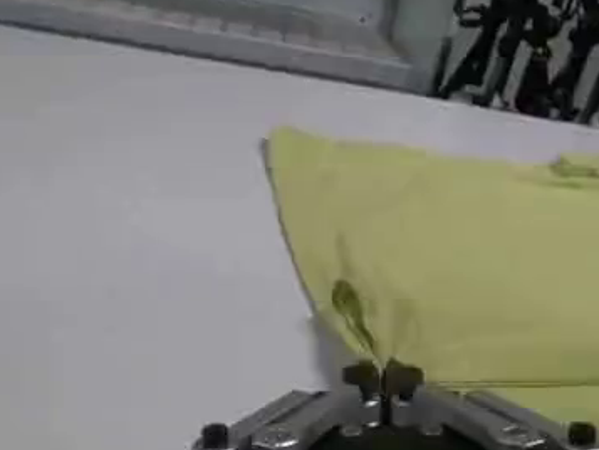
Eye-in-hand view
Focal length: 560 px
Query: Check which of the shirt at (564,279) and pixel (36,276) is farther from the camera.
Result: The more distant is the shirt at (564,279).
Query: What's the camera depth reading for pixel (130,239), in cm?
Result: 28.9 cm or so.
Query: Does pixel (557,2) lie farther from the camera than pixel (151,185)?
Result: Yes.
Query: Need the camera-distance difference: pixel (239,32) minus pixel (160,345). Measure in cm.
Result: Around 82.0 cm, I think.
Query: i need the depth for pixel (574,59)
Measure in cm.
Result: Roughly 118.1 cm.
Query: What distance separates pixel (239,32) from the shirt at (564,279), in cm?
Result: roughly 87.1 cm
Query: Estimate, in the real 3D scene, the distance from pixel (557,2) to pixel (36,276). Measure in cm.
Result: 107.5 cm
